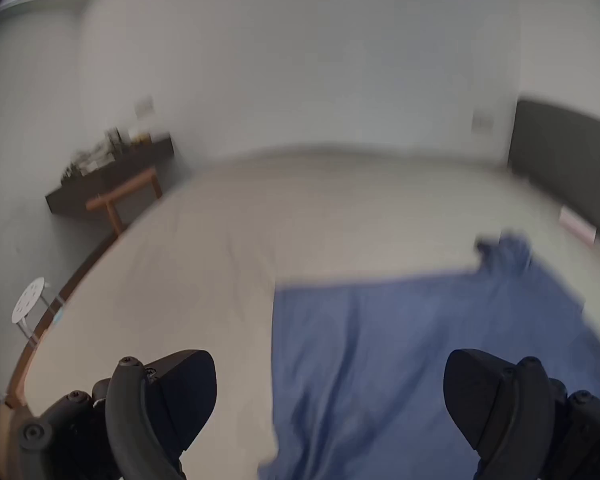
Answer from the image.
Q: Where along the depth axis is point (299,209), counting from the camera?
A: Approximately 723 mm.
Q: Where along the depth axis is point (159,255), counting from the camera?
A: Approximately 586 mm.
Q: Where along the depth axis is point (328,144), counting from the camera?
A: Approximately 1236 mm.
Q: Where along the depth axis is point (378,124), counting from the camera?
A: Approximately 1128 mm.
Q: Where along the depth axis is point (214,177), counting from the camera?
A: Approximately 1134 mm.
